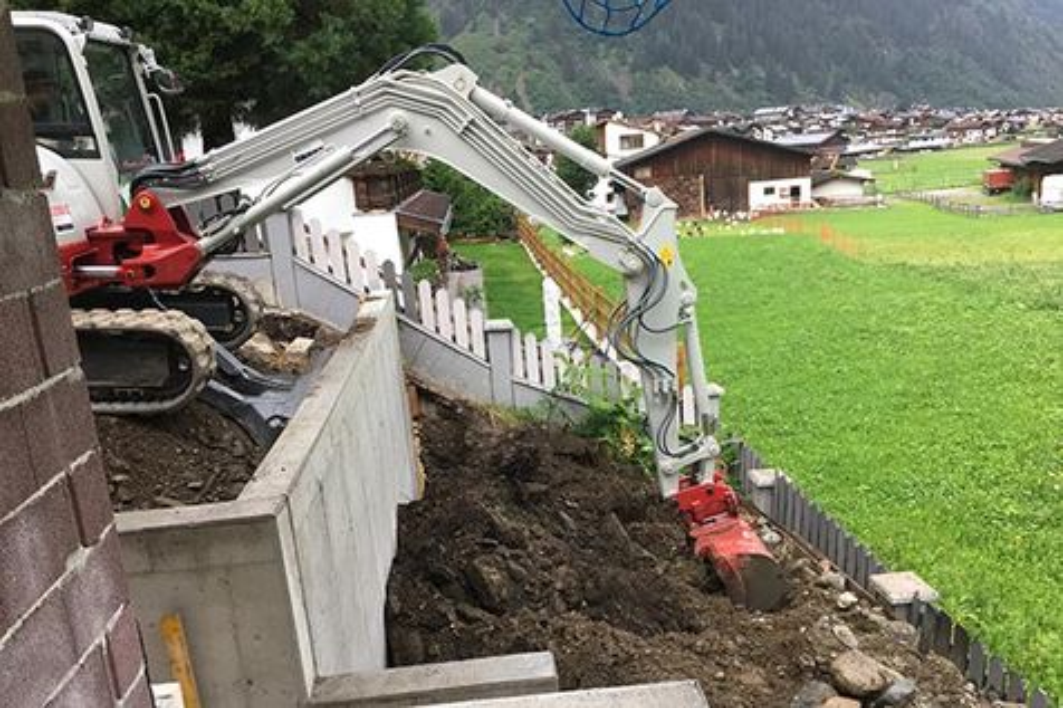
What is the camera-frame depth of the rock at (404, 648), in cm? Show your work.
Edge pixels: (401, 625), (401, 665)
Actual size across the view ≈ 25.0 cm
Size in pixels = 665 - 625 = 40 px
Focal length ≈ 890 px
Depth = focal length × actual size / size in pixels = 890 × 25.0 / 40 = 556.2 cm
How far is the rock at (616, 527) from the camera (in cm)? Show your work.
Edge pixels: (608, 513), (629, 546)
Actual size across the view ≈ 33.9 cm
Size in pixels = √((629 - 608)² + (546 - 513)²) = 39 px
Depth = focal length × actual size / size in pixels = 890 × 33.9 / 39 = 773.6 cm
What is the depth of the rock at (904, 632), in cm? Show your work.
Edge pixels: (886, 622), (918, 638)
Actual size across the view ≈ 26.4 cm
Size in pixels = √((918 - 886)² + (638 - 622)²) = 36 px
Depth = focal length × actual size / size in pixels = 890 × 26.4 / 36 = 652.7 cm
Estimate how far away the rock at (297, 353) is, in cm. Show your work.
Edge pixels: (299, 336), (299, 370)
Actual size across the view ≈ 33.7 cm
Size in pixels = 370 - 336 = 34 px
Depth = focal length × actual size / size in pixels = 890 × 33.7 / 34 = 882.1 cm
